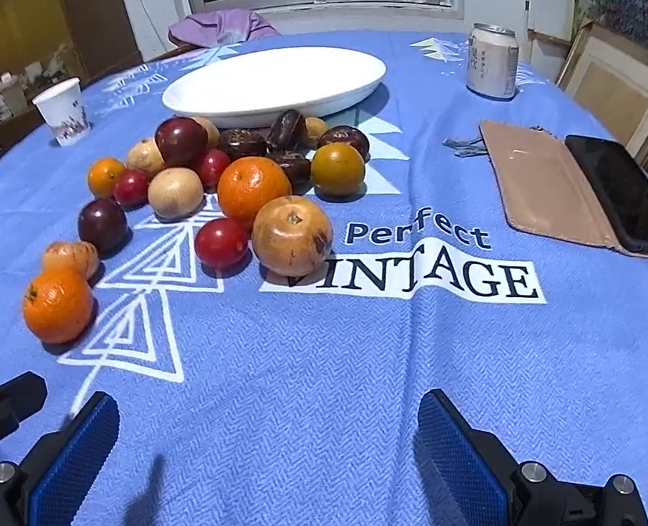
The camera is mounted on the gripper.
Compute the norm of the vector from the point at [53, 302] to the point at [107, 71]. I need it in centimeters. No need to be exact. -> approx. 141 centimeters
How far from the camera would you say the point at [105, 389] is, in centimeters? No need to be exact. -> approx. 15 centimeters
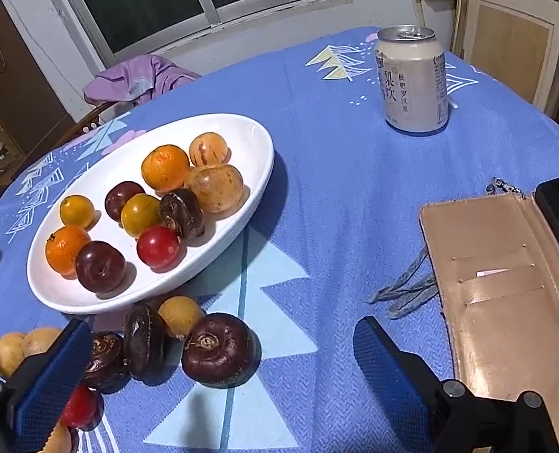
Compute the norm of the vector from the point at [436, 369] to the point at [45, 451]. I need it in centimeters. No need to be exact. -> approx. 23 centimeters
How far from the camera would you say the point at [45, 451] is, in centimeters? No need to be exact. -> approx. 12 centimeters
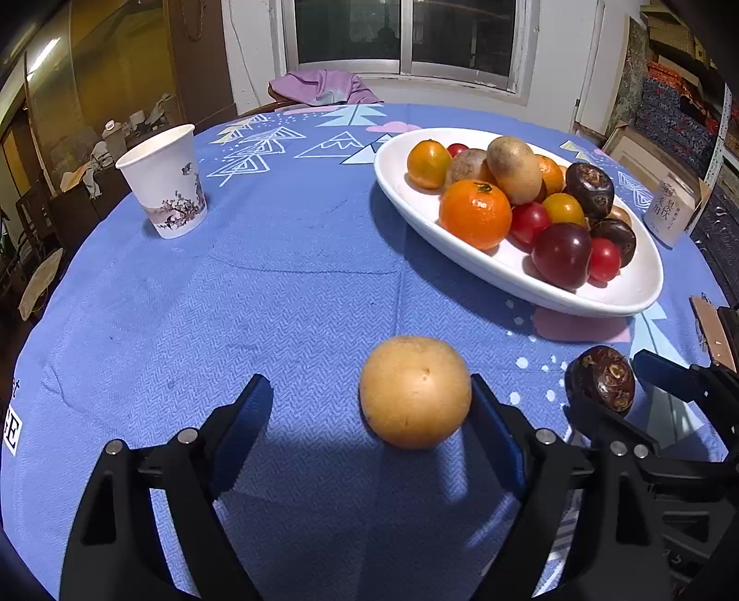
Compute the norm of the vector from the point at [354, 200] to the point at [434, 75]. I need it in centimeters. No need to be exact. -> approx. 130 centimeters
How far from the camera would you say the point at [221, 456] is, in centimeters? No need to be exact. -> approx. 7 centimeters
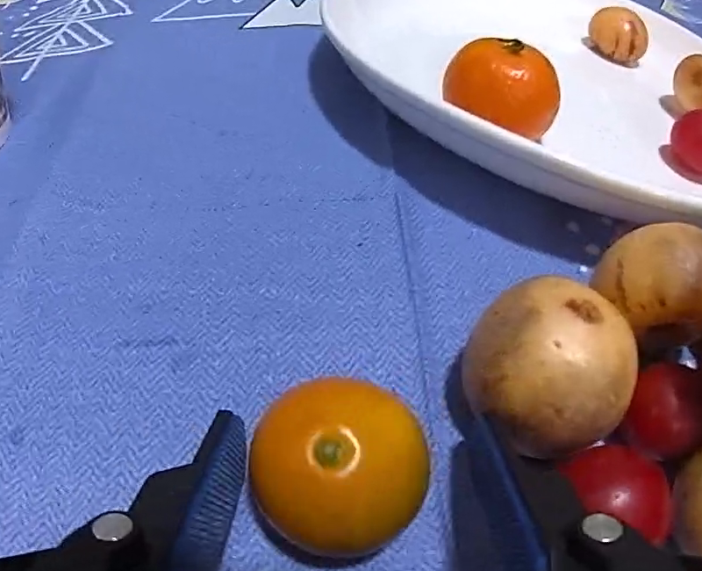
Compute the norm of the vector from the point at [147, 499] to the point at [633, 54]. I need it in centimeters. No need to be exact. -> approx. 33 centimeters
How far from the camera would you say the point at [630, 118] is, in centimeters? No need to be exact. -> approx. 24 centimeters
